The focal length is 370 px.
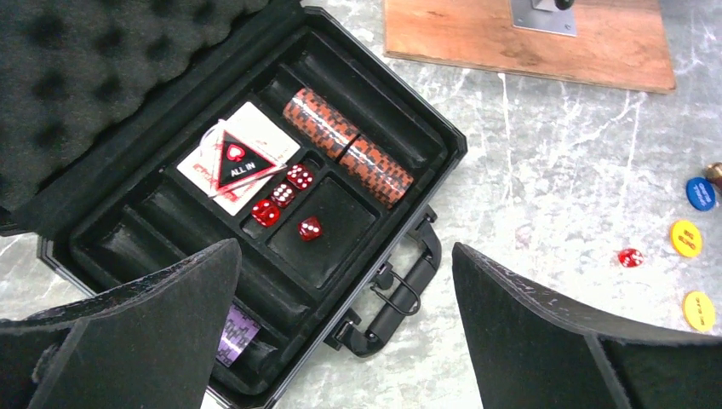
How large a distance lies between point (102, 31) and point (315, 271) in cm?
25.0

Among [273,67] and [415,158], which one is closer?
[273,67]

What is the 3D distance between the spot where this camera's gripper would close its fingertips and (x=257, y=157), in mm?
203

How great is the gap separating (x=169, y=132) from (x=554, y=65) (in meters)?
0.464

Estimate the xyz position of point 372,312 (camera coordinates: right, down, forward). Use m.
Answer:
(0.012, 0.101, 0.354)

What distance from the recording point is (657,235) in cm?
47.6

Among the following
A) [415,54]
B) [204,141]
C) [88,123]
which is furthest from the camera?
[415,54]

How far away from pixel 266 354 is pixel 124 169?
0.629ft

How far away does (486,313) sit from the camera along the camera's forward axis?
0.355ft

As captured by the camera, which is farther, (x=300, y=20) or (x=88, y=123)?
(x=300, y=20)

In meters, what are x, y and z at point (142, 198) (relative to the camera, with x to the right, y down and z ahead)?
(-0.190, -0.008, 0.318)

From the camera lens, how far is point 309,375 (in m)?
0.338

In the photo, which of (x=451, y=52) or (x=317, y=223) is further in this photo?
(x=451, y=52)

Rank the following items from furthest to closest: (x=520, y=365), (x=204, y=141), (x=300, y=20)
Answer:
(x=300, y=20)
(x=204, y=141)
(x=520, y=365)

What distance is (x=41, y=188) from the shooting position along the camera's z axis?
0.869 feet

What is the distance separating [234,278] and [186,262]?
0.032 meters

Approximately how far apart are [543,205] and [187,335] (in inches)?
17.06

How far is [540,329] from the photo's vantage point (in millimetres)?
76

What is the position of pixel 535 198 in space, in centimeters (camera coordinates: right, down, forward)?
(21.2, -0.9, 44.0)

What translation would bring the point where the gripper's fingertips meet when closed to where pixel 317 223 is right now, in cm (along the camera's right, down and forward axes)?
(-3.4, -0.2, 19.5)

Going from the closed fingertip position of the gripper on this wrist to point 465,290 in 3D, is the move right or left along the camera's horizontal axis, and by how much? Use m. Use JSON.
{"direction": "right", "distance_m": 0.044}

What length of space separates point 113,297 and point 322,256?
271 millimetres

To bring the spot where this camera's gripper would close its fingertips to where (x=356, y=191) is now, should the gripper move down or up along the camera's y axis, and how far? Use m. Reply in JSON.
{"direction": "up", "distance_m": 0.033}

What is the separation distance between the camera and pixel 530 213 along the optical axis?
0.433 metres

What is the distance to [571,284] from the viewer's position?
429mm

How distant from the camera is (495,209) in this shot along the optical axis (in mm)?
423

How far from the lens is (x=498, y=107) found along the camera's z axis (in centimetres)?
45.3
